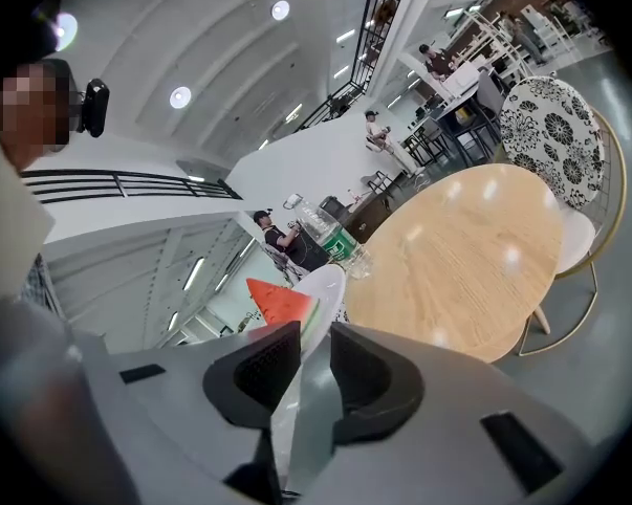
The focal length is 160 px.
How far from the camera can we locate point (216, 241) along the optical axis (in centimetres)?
377.7

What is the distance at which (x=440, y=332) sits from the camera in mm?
183

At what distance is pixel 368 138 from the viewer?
292.1cm

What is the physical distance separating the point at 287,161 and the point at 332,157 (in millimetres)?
1117

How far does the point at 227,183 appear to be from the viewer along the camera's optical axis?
3.910m

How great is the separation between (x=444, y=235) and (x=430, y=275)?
10.9 cm

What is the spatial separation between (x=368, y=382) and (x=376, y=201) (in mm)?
1640

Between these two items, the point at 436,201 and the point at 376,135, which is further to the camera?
the point at 376,135

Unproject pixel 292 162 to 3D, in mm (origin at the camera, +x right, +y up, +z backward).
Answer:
(-570, 2209, -3576)

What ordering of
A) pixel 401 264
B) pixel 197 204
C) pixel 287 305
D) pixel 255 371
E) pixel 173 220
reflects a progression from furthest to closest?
pixel 197 204
pixel 173 220
pixel 401 264
pixel 287 305
pixel 255 371

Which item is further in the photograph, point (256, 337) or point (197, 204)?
point (197, 204)

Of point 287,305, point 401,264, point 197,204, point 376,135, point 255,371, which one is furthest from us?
point 376,135

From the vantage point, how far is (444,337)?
172 mm

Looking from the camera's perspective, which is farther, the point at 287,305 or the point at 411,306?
the point at 411,306

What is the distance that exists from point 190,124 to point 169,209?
319.6cm

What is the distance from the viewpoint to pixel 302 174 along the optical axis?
3.599 metres

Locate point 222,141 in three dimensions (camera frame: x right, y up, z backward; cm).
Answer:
(-308.7, 362.8, -413.4)

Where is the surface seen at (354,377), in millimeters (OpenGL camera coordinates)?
(22, -72, -77)

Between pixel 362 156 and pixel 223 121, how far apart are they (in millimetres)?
4218

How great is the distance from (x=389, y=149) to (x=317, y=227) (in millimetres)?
3618

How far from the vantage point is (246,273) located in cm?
550.6

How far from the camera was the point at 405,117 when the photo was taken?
3.843 meters

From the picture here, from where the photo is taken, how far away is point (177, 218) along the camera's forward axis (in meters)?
1.694
